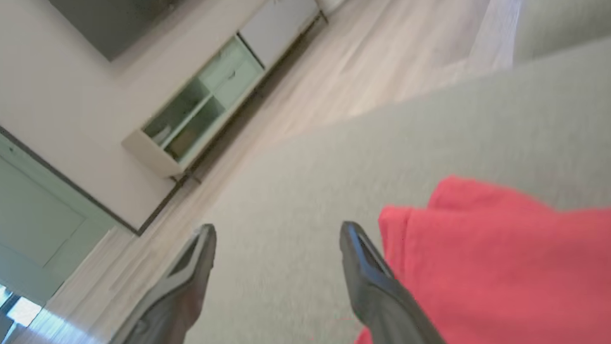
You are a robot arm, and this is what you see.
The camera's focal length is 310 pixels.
Operator: Where along the depth axis is the spot at pixel <168, 296>, counting from the camera? Answer in m.
Robot: ~0.07 metres
Operator: The spot at pixel <399, 44> is it farther from camera than the spot at pixel <160, 59>? True or false?
Robot: False
Operator: Camera-to-spot at pixel <130, 18> range? Answer in m.
Robot: ~2.01 metres
Operator: Looking at this photo, is the spot at pixel <424, 137> or the spot at pixel <583, 285> farther from where the picture was taken?
Robot: The spot at pixel <424, 137>
Operator: What's the distance from my viewpoint to the spot at pixel <292, 7>? Answer in m.
Robot: ~2.62 metres
Operator: how far is it the spot at pixel <292, 7> to the spot at pixel <168, 296>
Answer in m.
Robot: ~2.87 metres
Operator: Distance of the spot at pixel <424, 137> relative to the spot at pixel <583, 285>? Answer in m.
Robot: ~0.19 metres
